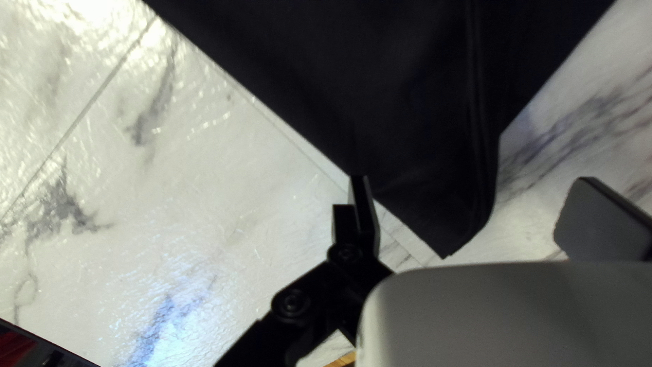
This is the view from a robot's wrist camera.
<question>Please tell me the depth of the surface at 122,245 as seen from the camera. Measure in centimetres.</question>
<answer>About 25.3 cm.</answer>
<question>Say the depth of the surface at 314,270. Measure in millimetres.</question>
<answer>About 109 mm.</answer>
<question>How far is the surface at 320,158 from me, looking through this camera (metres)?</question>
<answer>About 0.207 m.</answer>
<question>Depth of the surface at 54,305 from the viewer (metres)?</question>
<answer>About 0.295 m.</answer>
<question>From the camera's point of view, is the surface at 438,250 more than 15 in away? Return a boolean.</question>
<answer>False</answer>
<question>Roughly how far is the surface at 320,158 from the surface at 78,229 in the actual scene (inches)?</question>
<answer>About 7.0 in.</answer>
